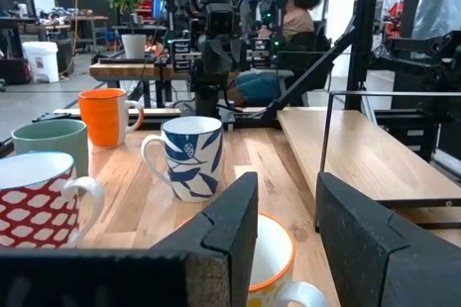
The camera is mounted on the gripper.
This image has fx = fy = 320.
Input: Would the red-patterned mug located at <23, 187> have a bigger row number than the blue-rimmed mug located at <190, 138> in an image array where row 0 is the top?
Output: yes
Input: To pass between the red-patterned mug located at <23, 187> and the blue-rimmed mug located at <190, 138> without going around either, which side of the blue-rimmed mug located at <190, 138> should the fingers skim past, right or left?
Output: left
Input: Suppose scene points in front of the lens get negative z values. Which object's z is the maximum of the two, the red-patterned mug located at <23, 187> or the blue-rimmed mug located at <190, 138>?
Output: the red-patterned mug
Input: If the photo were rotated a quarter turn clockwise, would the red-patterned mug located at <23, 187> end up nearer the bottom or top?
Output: top
